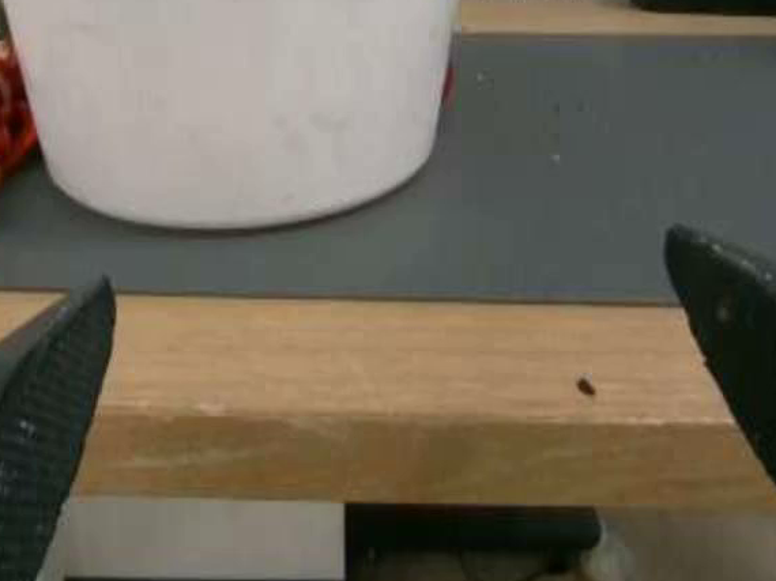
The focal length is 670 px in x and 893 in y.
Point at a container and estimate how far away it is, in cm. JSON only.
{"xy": [233, 51], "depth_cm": 21.8}
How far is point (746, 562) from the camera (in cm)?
112.9
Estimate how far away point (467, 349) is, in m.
0.191
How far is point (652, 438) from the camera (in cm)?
16.6
